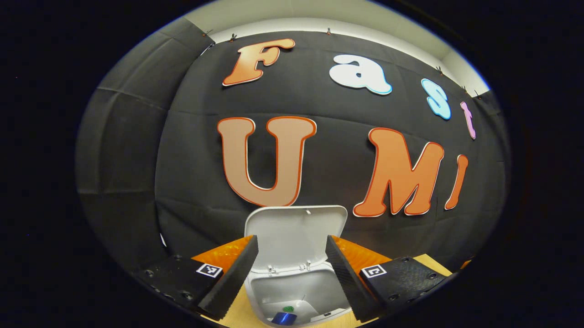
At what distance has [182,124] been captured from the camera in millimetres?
460

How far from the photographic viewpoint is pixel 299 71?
436mm

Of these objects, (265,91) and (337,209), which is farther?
(265,91)

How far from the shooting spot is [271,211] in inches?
8.72

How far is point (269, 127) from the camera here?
1.321 feet

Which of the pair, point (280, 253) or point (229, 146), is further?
point (229, 146)

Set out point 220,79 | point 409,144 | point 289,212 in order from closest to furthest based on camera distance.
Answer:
point 289,212
point 409,144
point 220,79

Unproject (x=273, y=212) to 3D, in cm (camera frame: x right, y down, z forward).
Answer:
(-2.9, 8.2, 22.4)

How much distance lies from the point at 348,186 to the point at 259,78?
1.798 feet

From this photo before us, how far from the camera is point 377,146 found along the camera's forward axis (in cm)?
39.8

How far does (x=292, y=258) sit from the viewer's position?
10.62 inches

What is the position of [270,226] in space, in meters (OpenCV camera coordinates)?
(-0.036, 0.114, 0.229)

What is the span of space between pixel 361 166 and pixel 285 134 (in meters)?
0.25

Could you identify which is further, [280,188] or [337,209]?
[280,188]

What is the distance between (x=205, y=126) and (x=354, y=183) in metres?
0.59

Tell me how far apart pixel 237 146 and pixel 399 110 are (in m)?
0.60

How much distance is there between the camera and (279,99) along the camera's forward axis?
1.458ft

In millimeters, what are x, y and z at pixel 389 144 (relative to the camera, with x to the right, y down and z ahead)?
(320, -88, 392)

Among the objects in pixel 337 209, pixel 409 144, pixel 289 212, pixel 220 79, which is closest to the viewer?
pixel 289 212

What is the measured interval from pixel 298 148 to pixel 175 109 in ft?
1.94

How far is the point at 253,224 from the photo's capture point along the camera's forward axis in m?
0.21

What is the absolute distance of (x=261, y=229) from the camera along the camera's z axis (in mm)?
223

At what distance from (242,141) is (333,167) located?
305 millimetres
